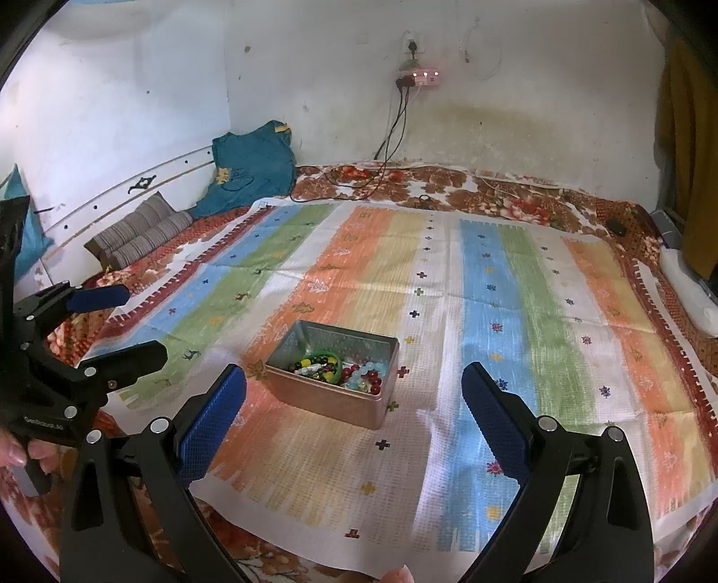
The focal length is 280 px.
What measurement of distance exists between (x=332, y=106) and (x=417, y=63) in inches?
16.43

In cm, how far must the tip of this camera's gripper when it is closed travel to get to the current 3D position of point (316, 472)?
19.7

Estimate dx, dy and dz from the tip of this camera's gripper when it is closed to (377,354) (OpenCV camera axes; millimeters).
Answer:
(24, 43, 224)

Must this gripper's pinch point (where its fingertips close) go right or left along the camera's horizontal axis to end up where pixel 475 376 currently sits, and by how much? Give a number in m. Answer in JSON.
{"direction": "right", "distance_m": 0.046}

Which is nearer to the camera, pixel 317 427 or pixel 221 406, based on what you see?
pixel 221 406

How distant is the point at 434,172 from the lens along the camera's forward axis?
97.6 centimetres

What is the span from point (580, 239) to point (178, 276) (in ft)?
3.83

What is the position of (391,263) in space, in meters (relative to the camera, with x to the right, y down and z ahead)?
(0.070, -0.065, 0.582)

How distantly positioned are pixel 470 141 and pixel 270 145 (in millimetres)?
878

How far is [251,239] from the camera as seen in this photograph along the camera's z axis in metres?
0.73

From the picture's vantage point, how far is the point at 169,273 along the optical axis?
1.991ft

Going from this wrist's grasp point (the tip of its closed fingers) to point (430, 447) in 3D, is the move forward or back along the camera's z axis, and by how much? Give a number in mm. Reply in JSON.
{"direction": "forward", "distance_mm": 134}

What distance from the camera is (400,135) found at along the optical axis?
3.242 feet

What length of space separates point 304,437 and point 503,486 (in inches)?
9.25

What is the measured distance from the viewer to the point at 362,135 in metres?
1.04

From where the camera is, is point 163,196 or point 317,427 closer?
point 317,427

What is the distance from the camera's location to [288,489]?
224 mm

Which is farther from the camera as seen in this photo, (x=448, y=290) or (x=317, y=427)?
(x=448, y=290)

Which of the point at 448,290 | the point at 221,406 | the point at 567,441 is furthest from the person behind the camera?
the point at 448,290

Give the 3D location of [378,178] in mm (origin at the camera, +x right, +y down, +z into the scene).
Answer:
(79, -455, 1024)

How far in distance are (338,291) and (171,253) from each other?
0.58 meters

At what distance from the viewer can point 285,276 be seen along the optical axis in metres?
0.56

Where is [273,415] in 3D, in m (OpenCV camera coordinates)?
(-0.107, 0.153, 0.309)

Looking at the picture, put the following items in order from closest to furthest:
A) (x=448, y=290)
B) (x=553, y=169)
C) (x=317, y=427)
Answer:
(x=317, y=427) < (x=448, y=290) < (x=553, y=169)

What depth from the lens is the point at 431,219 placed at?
0.76 meters

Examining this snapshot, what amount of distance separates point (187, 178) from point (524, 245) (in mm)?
1327

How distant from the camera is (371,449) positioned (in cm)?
27.0
